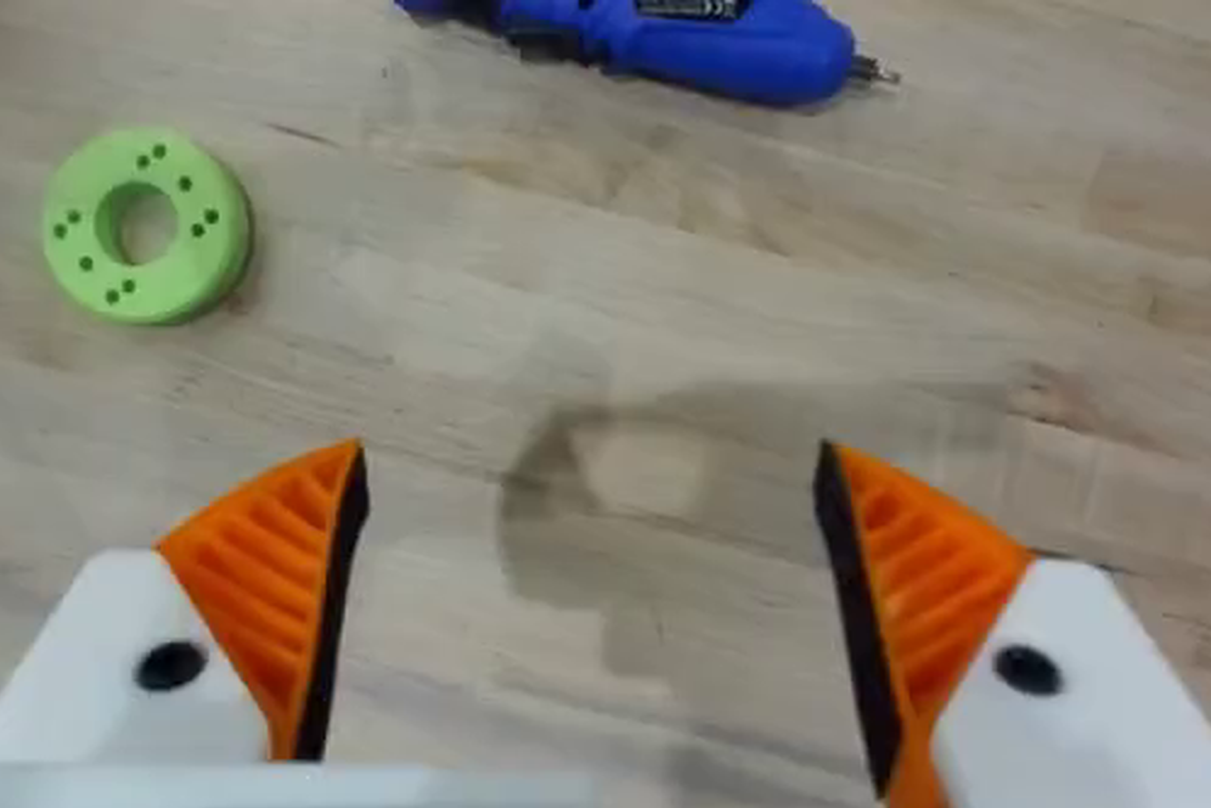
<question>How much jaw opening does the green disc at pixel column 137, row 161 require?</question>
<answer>Approximately 9.2 centimeters</answer>
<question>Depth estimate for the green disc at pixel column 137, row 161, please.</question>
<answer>Approximately 40.3 centimeters</answer>
